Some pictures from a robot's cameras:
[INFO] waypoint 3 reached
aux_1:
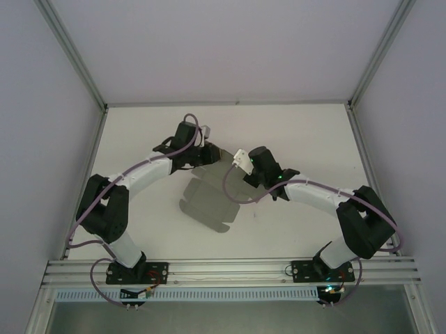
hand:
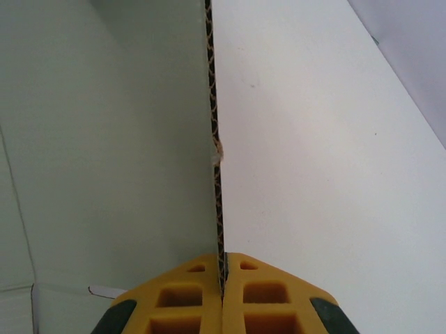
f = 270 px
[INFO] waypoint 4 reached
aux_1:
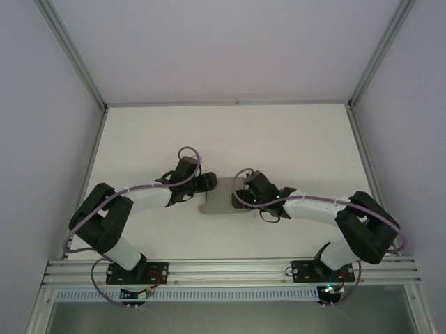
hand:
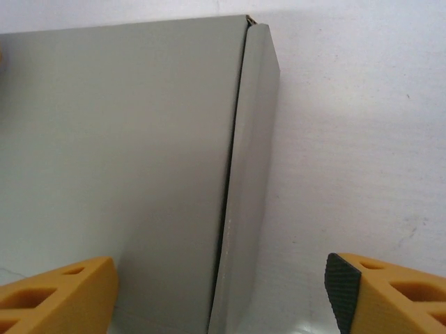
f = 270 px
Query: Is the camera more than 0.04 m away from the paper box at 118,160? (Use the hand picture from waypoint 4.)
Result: Yes.
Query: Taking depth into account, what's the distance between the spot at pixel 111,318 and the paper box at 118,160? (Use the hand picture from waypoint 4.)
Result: About 0.055 m.
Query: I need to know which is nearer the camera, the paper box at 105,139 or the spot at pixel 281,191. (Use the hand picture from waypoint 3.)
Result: The paper box at 105,139.
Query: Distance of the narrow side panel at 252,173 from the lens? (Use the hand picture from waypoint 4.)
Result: About 0.093 m.
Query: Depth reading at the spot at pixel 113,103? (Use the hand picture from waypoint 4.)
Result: About 0.098 m.
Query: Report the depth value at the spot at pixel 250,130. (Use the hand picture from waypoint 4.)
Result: About 0.084 m.
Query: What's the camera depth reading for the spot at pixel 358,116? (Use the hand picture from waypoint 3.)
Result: About 0.309 m.
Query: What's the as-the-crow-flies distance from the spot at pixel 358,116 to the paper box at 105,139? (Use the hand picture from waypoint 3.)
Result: About 0.273 m.
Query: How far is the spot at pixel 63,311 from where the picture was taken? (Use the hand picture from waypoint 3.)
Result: About 0.135 m.
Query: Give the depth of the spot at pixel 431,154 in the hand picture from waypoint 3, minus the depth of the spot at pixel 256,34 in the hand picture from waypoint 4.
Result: 0.284 m.
